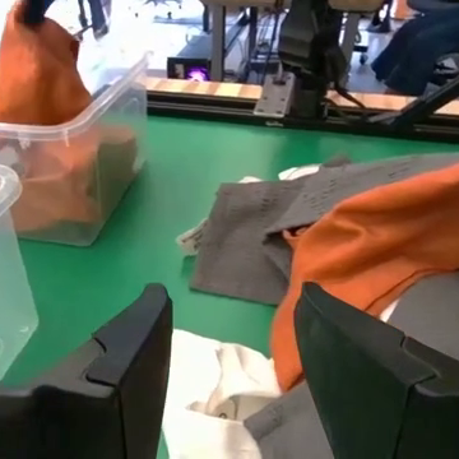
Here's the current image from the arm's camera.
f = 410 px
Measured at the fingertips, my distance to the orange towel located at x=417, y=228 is eighteen centimetres.
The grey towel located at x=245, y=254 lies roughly thirty-one centimetres from the fingertips.
